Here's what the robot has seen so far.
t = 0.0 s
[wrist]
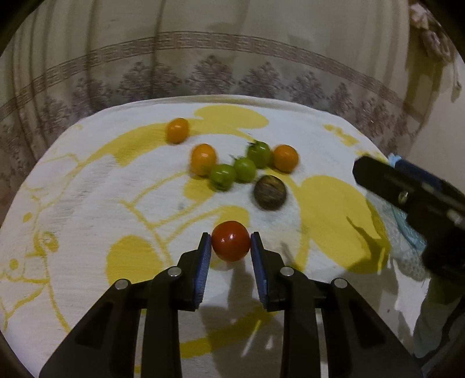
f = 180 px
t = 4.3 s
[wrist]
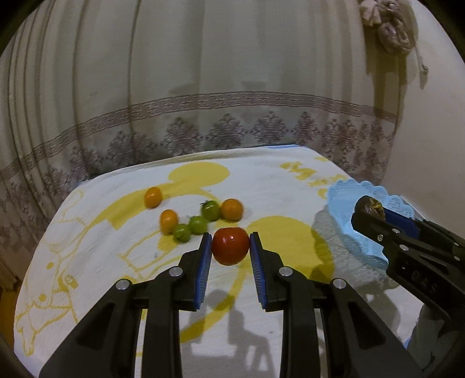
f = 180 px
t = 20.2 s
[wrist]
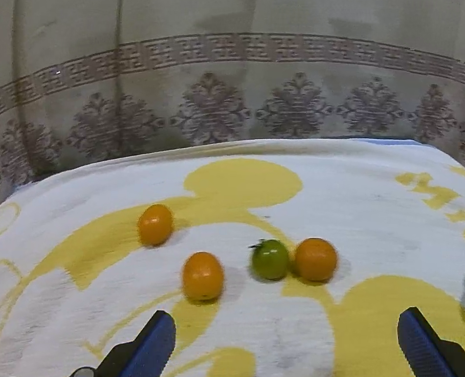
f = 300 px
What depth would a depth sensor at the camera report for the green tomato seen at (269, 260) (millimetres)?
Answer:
247 millimetres
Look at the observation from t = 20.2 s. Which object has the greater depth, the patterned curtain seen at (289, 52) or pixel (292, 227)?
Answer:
the patterned curtain seen at (289, 52)
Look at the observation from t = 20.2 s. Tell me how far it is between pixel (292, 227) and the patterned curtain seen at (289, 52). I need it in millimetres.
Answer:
314 millimetres
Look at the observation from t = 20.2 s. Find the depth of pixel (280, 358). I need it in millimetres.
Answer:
190 millimetres
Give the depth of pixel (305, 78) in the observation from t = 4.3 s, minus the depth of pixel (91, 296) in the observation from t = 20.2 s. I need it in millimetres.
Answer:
266 millimetres
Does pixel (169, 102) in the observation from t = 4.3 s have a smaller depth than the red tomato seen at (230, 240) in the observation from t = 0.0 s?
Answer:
no
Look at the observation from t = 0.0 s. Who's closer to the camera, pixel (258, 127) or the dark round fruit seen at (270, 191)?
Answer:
the dark round fruit seen at (270, 191)
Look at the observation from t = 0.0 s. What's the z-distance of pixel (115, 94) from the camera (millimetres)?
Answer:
373 millimetres
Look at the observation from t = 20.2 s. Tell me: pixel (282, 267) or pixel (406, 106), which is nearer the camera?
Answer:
pixel (282, 267)
